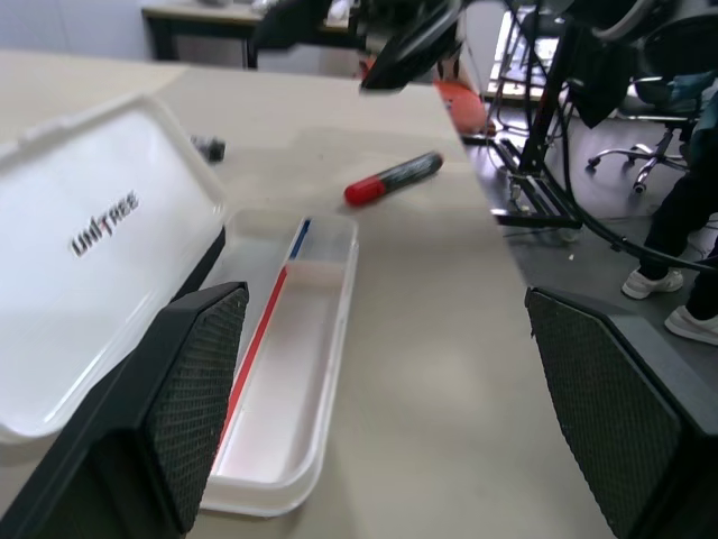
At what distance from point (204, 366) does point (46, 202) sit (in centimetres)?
15.6

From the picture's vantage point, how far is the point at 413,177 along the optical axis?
1.269 ft

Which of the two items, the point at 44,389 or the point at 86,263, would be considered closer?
the point at 44,389

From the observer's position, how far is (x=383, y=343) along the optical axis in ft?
0.736

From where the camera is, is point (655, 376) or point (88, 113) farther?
point (88, 113)

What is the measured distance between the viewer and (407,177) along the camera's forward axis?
0.380 metres

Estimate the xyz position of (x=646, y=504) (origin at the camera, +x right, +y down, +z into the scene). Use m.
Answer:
(0.042, 0.034, 0.063)

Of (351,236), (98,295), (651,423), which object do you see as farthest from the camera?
(351,236)

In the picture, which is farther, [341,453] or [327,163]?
[327,163]

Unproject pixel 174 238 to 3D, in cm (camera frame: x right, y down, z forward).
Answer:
(-10.3, -1.9, 24.7)

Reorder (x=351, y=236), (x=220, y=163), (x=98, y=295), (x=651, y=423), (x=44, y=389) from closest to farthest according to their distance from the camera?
1. (x=651, y=423)
2. (x=44, y=389)
3. (x=98, y=295)
4. (x=351, y=236)
5. (x=220, y=163)

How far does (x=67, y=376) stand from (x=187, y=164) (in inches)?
6.25

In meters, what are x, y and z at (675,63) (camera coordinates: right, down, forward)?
(0.210, -0.138, 0.289)

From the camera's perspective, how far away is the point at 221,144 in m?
0.403

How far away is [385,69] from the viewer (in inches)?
10.07

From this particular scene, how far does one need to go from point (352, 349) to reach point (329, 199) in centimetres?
16.8

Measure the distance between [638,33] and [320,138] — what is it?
288 mm

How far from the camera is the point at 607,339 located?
0.235ft

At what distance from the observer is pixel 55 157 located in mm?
193

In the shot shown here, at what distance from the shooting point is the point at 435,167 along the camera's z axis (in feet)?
1.333

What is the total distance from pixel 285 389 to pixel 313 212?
172mm

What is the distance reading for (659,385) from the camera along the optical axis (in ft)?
0.203

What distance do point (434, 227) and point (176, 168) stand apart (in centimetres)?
18.1
